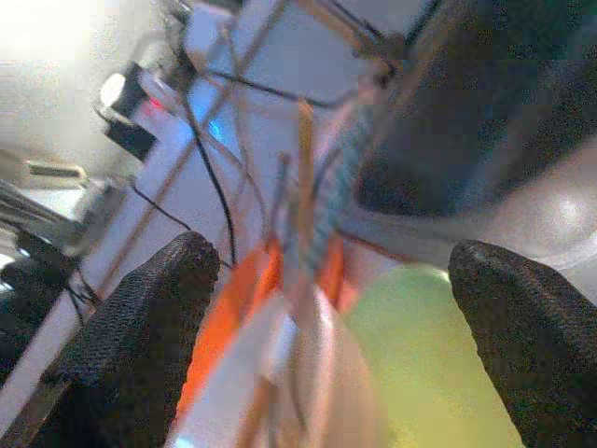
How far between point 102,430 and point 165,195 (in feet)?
1.607

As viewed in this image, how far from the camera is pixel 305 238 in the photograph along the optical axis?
0.523 ft

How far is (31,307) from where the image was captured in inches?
22.49

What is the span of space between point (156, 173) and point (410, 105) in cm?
34.7

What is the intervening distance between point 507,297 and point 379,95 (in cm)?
51.5

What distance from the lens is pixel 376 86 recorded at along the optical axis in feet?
1.786

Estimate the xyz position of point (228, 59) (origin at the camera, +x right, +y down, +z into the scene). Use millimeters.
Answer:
(-96, -219, 501)

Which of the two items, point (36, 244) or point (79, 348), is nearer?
point (79, 348)

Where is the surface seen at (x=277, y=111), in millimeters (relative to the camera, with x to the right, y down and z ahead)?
(-32, -157, 528)

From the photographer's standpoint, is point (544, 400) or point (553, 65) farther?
point (553, 65)

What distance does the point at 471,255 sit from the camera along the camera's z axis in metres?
0.090

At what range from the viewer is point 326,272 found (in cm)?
32.8

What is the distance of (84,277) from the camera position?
513 mm

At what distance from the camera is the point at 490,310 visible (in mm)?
84

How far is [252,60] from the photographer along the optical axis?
1.691 feet

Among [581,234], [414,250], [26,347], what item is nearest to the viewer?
[581,234]

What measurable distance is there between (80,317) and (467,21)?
0.648 meters

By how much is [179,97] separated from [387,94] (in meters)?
0.288

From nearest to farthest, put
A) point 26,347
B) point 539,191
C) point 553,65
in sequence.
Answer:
point 539,191 → point 553,65 → point 26,347

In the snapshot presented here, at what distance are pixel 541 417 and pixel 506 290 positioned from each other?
2.3cm

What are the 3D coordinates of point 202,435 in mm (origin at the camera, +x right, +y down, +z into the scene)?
(-53, 114, 204)

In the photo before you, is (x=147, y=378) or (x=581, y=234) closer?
(x=147, y=378)

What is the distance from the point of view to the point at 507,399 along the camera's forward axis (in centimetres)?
7.8
